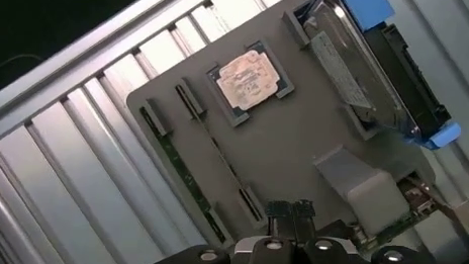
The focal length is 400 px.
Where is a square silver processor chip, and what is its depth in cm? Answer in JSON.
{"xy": [248, 81], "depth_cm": 34.8}
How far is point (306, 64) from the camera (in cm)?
36.2
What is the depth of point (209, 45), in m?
0.363
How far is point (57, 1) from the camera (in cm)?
120.2
